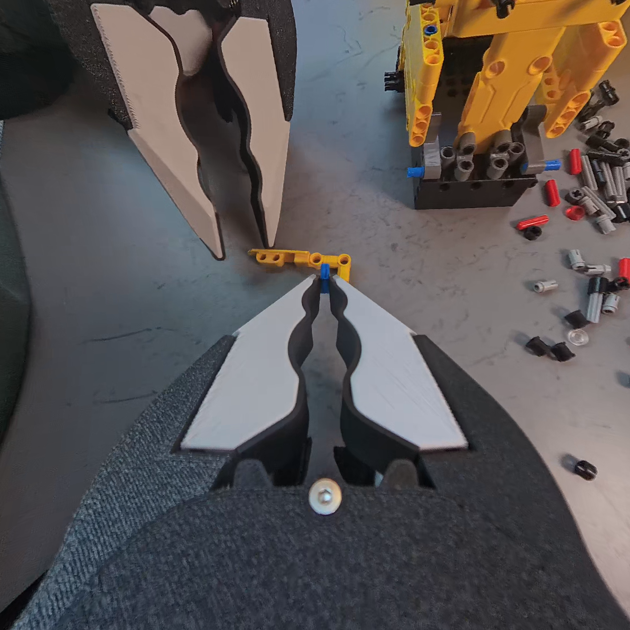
range to the spot at <39, 553>: 15.7 cm
distance from camera to the spot at <532, 380>: 14.3 cm
depth reading for the spot at <532, 79>: 11.1 cm
nearer the camera, the spot at <135, 430> or the spot at <186, 247>: the spot at <135, 430>
